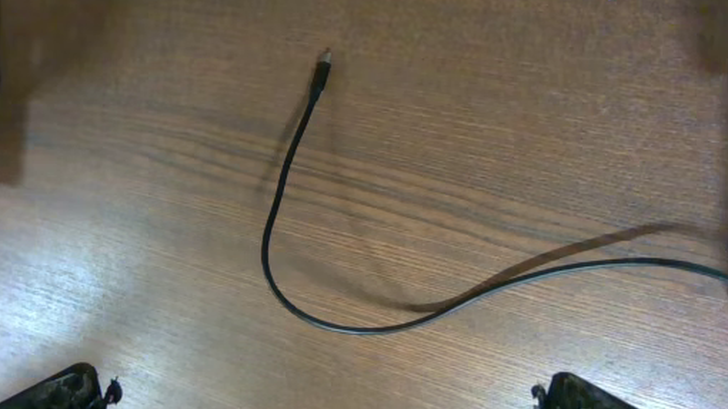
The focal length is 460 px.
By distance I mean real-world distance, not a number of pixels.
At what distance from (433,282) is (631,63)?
16.7cm

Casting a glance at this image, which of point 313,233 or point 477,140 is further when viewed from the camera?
point 313,233

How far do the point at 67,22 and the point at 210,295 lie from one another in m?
0.24

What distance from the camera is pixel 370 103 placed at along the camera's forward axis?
302mm

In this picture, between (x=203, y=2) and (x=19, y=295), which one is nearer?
(x=203, y=2)

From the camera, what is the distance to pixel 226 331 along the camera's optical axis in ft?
1.12

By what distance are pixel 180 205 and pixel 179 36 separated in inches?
4.88

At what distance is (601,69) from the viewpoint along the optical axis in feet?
0.89

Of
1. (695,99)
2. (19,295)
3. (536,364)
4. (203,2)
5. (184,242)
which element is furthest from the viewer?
(19,295)

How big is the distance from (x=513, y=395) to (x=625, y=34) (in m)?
0.22

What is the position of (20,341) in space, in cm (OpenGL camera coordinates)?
(-31.7, -12.6, -39.6)

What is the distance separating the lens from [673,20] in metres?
0.26

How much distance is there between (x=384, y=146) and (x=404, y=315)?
113 mm

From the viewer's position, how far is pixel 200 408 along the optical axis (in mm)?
356

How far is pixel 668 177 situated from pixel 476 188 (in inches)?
4.00

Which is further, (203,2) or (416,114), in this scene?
(203,2)

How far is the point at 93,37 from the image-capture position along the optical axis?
0.35 meters

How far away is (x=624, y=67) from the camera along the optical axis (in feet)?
0.88

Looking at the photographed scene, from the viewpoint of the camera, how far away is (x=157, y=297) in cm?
35.5

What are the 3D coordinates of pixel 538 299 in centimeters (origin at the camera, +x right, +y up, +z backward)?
(10.6, -5.9, -28.9)

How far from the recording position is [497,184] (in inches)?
11.37

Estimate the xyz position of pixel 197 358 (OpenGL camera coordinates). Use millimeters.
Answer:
(-131, -122, -352)

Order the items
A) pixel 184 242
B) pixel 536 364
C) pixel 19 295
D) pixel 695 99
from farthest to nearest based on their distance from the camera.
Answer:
pixel 19 295 > pixel 184 242 > pixel 536 364 > pixel 695 99
